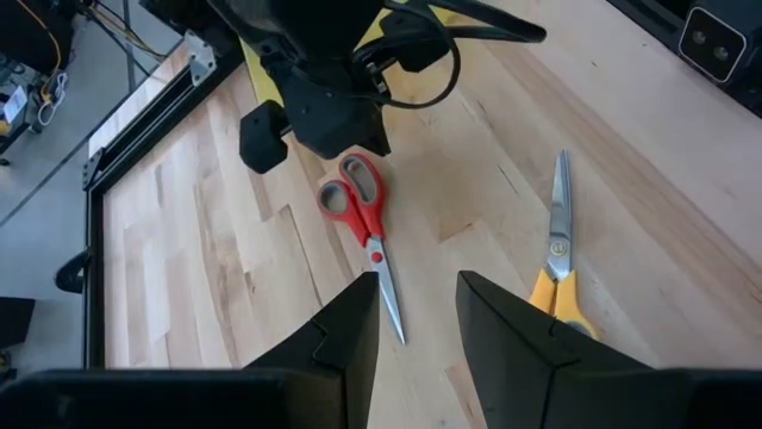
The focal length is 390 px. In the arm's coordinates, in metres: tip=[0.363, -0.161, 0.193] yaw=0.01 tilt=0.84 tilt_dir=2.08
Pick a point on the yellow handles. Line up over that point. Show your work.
Yellow handles: at (557, 305)
Going straight down, the gripper lands at: (534, 334)
Offset right in the picture ≈ 0.019 m
Offset up in the picture ≈ 0.018 m
Picture right, in the arm's axes = (cos(yaw), sin(yaw)) = (cos(0.01), sin(0.01)) = (1.000, 0.010)
Picture up, in the arm's axes = (-sin(yaw), cos(yaw)) = (-0.010, 1.000)
Move = offset right * picture right + offset up * picture up = 0.019 * (1.000, 0.010) + 0.018 * (-0.010, 1.000) = (0.019, 0.018) m
New position = tip + move = (0.363, -0.161) + (0.019, 0.018) = (0.382, -0.143) m
Distance to move = sqrt(0.019^2 + 0.018^2) = 0.026 m
Lined up before moving (within 0.02 m)? 0.026 >= 0.02, so no
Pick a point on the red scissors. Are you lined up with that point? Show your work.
Red scissors: at (363, 209)
Going straight down, the gripper lands at: (534, 334)
Offset right in the picture ≈ -0.140 m
Offset up in the picture ≈ 0.121 m
Picture right, in the arm's axes = (cos(yaw), sin(yaw)) = (cos(0.01), sin(0.01)) = (1.000, 0.010)
Picture up, in the arm's axes = (-sin(yaw), cos(yaw)) = (-0.010, 1.000)
Move = offset right * picture right + offset up * picture up = -0.140 * (1.000, 0.010) + 0.121 * (-0.010, 1.000) = (-0.141, 0.120) m
New position = tip + move = (0.363, -0.161) + (-0.141, 0.120) = (0.222, -0.041) m
Distance to move = sqrt((-0.141)^2 + 0.120^2) = 0.185 m
Lined up (within 0.02 m)? 0.185 >= 0.02, so no
